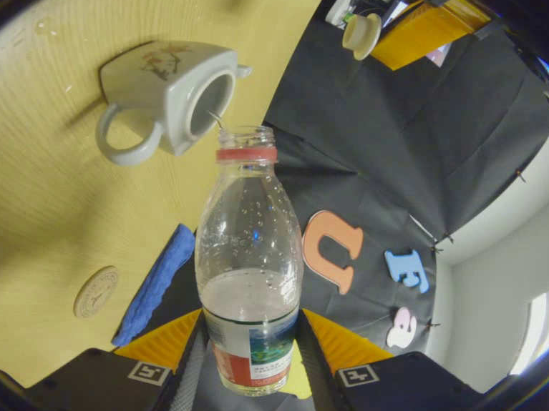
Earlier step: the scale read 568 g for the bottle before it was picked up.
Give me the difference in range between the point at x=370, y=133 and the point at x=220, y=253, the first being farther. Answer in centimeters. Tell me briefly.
About 84.9 cm further away.

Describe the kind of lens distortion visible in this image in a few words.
Wide-angle, fisheye-like distortion

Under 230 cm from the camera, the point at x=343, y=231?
yes

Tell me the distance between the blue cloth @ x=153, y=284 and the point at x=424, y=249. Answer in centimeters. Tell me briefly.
155.9 cm or so.

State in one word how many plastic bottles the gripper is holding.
One

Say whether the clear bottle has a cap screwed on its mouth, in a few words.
No, its mouth is open

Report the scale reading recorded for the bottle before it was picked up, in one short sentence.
The scale read 568 g.

